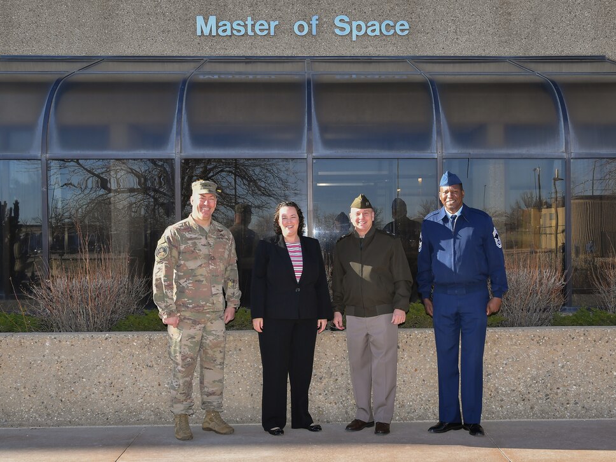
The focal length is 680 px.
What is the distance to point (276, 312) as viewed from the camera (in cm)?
536

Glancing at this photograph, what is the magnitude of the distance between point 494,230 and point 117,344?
3.27 meters

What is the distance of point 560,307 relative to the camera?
7999mm

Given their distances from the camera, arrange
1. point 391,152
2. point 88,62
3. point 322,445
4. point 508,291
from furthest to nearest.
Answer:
1. point 88,62
2. point 391,152
3. point 508,291
4. point 322,445

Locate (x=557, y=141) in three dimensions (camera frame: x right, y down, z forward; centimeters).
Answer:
(337, -120, 919)

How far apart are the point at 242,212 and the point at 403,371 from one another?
3927 mm

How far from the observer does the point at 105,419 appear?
226 inches

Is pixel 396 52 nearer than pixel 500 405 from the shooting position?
No

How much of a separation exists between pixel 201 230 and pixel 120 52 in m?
6.50

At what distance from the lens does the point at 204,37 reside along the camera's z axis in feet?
35.6

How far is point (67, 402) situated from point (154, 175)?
3.95 meters

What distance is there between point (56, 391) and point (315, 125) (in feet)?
16.1

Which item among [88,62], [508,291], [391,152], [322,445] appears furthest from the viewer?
[88,62]

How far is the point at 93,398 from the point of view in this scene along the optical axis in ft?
18.8

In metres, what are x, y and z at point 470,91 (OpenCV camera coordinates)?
(2.26, -1.93, 9.47)

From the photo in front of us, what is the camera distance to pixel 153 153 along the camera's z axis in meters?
8.98

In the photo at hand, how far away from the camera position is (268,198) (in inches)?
357

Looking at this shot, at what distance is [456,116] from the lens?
9211 mm

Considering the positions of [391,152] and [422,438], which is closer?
[422,438]

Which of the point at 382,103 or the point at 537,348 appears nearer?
the point at 537,348

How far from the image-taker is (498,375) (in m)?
5.82

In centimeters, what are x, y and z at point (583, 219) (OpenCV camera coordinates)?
(371, -16, 920)

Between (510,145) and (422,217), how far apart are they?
1.55m
